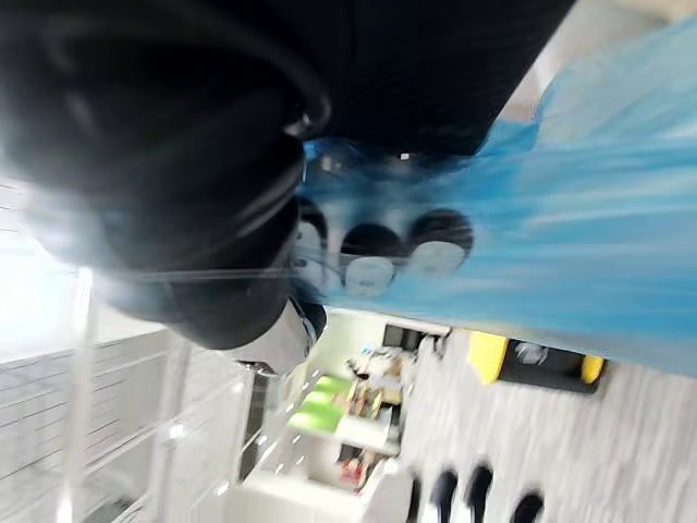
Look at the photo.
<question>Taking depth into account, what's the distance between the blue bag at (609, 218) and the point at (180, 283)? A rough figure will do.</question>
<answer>About 9 centimeters</answer>
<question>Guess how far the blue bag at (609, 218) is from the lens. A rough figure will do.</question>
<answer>About 7 centimeters</answer>
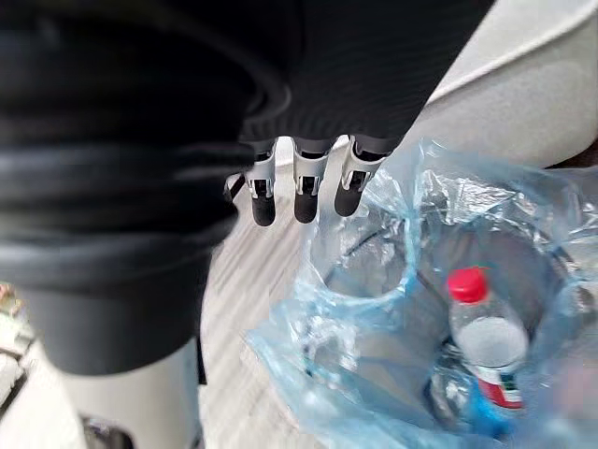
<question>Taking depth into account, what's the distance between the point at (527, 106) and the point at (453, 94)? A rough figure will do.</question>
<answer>About 6 centimeters</answer>
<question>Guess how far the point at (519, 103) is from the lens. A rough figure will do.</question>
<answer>About 22 centimeters</answer>
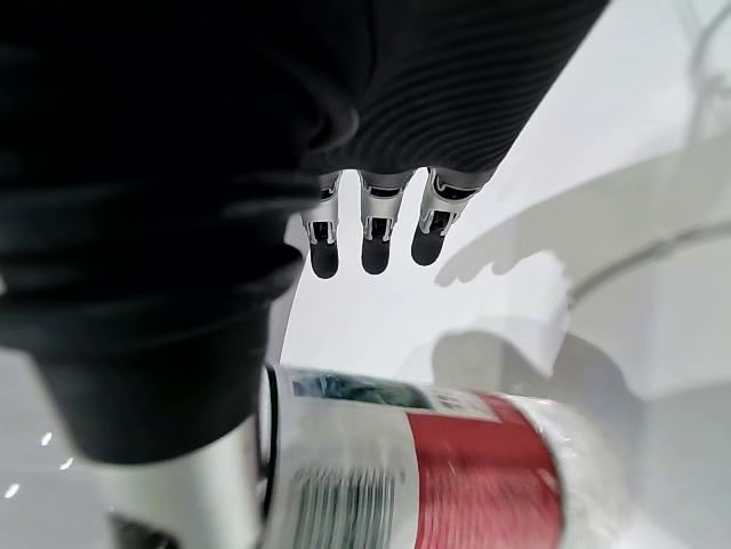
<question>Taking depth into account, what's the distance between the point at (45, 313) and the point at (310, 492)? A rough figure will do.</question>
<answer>About 6 centimeters</answer>
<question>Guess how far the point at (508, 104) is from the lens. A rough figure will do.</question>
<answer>About 7 centimeters</answer>
